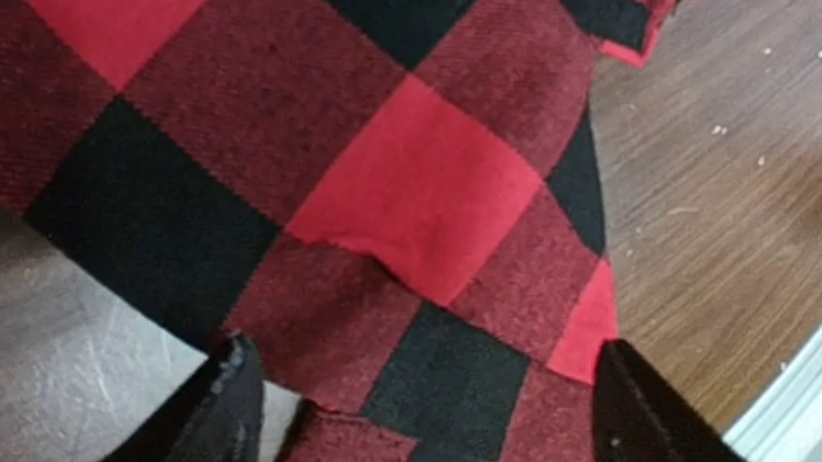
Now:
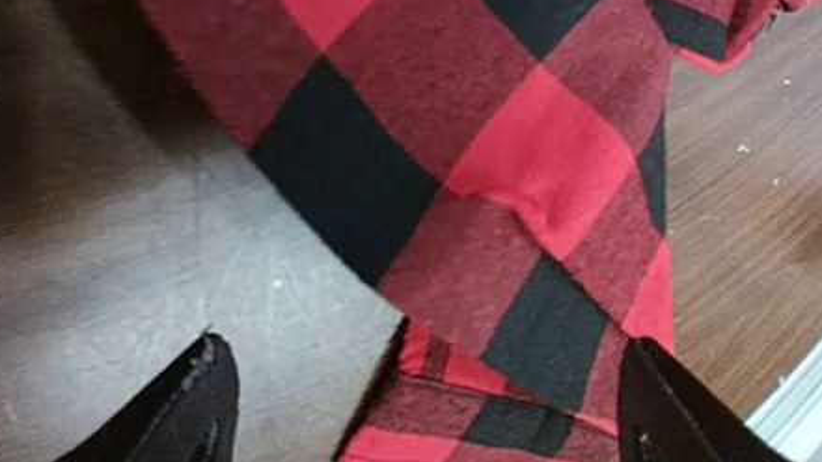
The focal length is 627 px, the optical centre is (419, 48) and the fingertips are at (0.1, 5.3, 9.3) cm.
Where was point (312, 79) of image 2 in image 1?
[104, 124]
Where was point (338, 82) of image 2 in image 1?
[140, 124]
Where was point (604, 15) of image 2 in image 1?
[493, 9]
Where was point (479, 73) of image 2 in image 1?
[331, 92]
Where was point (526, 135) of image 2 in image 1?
[394, 161]
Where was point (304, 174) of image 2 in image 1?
[98, 237]
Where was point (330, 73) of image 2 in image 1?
[129, 114]
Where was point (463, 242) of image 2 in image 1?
[310, 297]
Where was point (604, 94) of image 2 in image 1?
[498, 104]
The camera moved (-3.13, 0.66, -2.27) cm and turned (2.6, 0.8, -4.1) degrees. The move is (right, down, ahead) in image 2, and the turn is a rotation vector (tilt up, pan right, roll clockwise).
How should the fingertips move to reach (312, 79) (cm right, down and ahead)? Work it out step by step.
Match in image 1: (104, 124)
Lens distortion: too large to triangulate
Depth ≈ 10.8 cm
Right of the camera = (x − centre x) × depth / focal length = (312 − 419) × 10.8 / 627 = -1.8 cm
Down from the camera = (y − centre y) × depth / focal length = (79 − 48) × 10.8 / 627 = 0.5 cm
Offset = (right, down, depth) − fingertips = (-1.8, 0.5, 10.8) − (0.1, 5.3, 9.3) = (-1.9, -4.8, 1.5) cm
Between the fingers? no
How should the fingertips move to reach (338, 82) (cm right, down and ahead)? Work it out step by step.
Match in image 1: (140, 124)
Lens distortion: too large to triangulate
Depth ≈ 11.2 cm
Right of the camera = (x − centre x) × depth / focal length = (338 − 419) × 11.2 / 627 = -1.4 cm
Down from the camera = (y − centre y) × depth / focal length = (82 − 48) × 11.2 / 627 = 0.6 cm
Offset = (right, down, depth) − fingertips = (-1.4, 0.6, 11.2) − (0.1, 5.3, 9.3) = (-1.5, -4.7, 1.9) cm
Between the fingers? no
